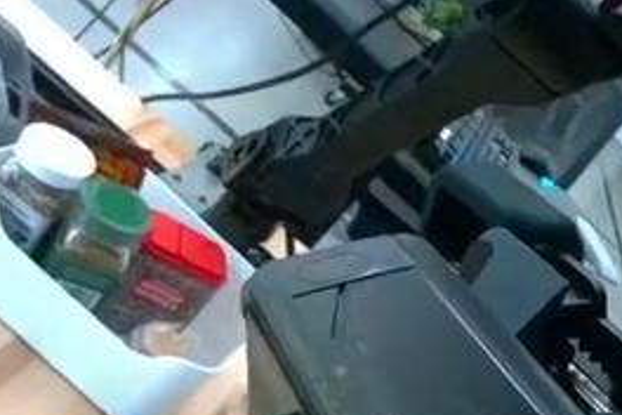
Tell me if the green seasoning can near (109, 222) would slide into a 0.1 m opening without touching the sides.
yes
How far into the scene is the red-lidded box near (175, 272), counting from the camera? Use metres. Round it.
0.52 m
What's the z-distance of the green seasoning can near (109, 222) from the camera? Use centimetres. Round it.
45 cm
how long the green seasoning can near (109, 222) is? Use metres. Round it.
0.08 m
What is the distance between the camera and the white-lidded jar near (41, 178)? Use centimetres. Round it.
45 cm
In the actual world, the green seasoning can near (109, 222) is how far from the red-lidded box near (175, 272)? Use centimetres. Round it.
8 cm
